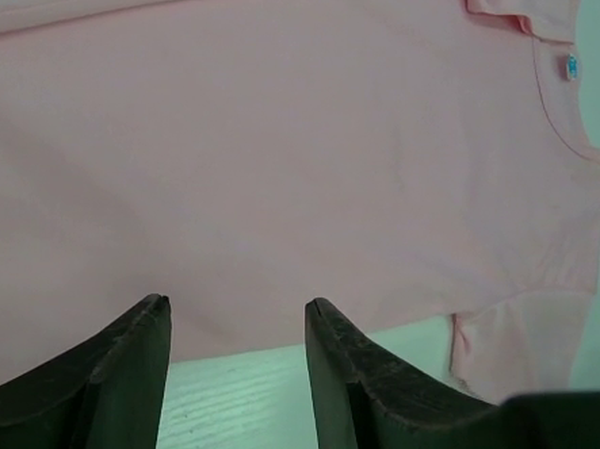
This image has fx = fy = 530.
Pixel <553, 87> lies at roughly 0.497 metres from the camera.
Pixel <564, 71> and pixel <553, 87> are 0.027 metres apart.
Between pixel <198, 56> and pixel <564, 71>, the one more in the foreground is pixel <198, 56>.
